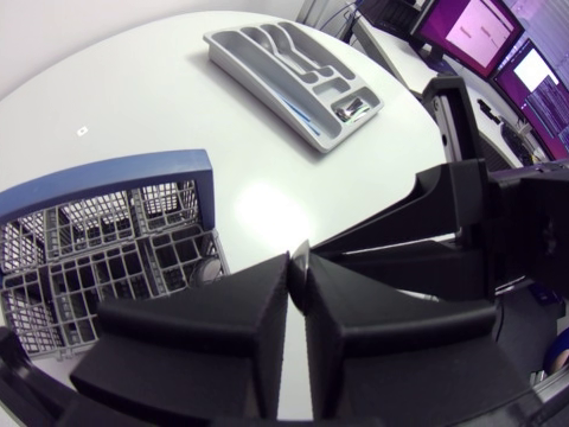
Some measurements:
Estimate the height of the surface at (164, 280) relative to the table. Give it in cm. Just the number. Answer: 11.9
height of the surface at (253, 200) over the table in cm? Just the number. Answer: 0.0
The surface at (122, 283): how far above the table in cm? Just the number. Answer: 11.8
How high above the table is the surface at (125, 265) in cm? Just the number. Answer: 12.2
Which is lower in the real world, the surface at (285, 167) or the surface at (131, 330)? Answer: surface at (285, 167)
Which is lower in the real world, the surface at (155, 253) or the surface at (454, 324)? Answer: surface at (155, 253)
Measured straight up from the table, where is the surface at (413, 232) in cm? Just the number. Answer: 25.6
